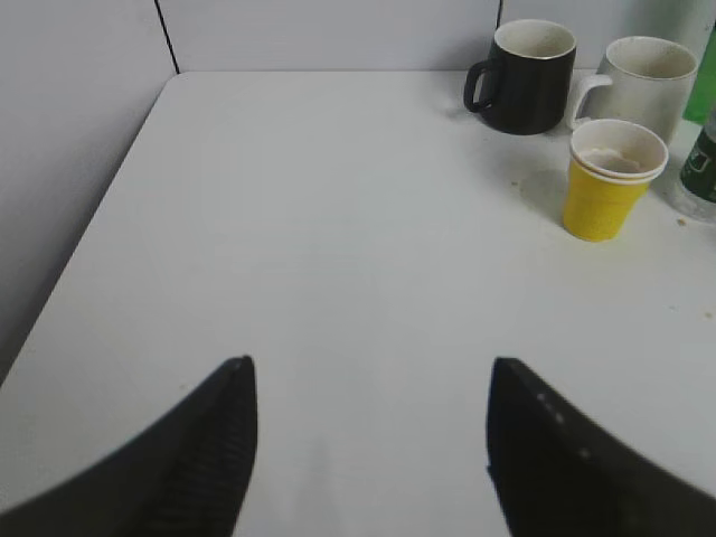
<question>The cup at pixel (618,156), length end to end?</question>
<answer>96 millimeters</answer>
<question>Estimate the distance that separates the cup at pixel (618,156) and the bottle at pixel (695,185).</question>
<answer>71 millimeters</answer>
